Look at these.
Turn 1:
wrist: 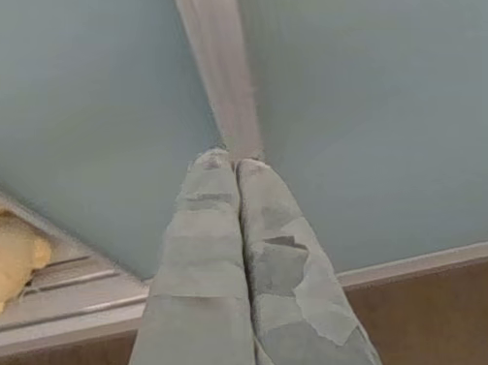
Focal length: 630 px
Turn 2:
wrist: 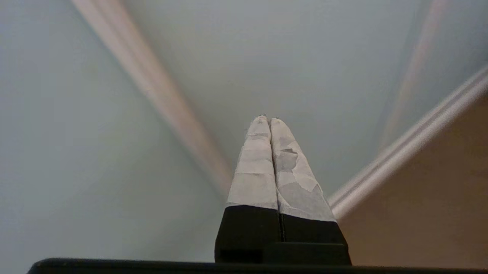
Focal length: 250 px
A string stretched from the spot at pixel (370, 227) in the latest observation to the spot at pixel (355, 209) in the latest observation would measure 7.3 centimetres.
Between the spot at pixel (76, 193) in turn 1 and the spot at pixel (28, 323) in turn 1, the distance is 46.2 centimetres.
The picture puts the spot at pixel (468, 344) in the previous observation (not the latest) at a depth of 86.3 centimetres.
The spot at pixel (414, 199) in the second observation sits 85.4 centimetres from the camera.
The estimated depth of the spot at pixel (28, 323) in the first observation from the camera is 81.3 centimetres.
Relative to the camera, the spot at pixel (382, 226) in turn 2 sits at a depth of 82.0 centimetres.
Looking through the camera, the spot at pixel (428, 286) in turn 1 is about 89.0 centimetres away.
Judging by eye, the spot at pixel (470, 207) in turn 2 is 80.2 centimetres from the camera.
